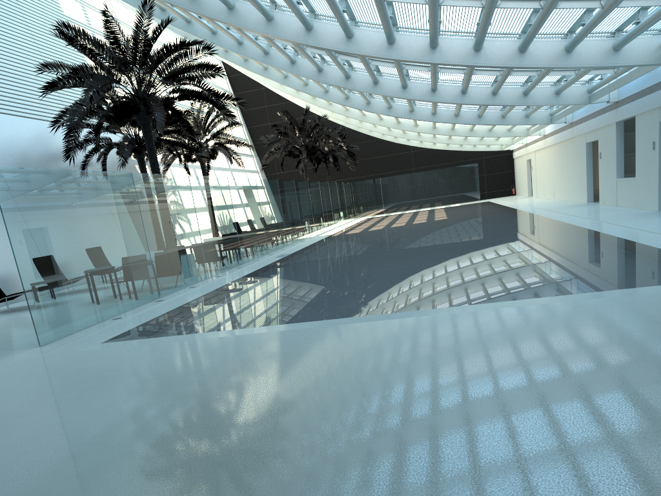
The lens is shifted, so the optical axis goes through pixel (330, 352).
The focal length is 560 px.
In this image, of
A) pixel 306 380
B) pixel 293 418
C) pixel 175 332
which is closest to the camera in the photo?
pixel 293 418

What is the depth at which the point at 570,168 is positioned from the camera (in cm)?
2442

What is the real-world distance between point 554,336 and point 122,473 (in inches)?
153

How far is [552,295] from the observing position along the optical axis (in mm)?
7146

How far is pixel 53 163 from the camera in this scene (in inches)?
776

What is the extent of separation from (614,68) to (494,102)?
4039mm

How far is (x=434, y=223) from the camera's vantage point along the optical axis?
24.2m

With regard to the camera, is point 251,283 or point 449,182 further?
point 449,182

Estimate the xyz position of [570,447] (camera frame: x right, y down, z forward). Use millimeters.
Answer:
(1331, 526, 3115)

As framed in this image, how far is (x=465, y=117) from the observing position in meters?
23.8

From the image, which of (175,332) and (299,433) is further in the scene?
(175,332)

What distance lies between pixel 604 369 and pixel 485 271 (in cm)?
579

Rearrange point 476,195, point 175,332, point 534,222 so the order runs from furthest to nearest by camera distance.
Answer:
point 476,195 → point 534,222 → point 175,332

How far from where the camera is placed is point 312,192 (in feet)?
93.4

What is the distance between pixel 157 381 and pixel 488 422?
3469 millimetres

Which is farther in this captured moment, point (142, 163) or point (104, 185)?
point (142, 163)

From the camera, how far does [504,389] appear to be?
4.10 m

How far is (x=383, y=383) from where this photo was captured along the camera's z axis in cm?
463

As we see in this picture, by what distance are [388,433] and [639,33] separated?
11000 millimetres

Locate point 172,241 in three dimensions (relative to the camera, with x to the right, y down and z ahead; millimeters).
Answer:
(-3678, -2599, 13115)

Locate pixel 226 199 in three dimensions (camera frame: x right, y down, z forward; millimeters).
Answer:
(-3086, -4552, 16762)

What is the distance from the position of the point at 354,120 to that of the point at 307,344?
3324 centimetres

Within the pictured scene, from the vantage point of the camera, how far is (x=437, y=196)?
136 ft
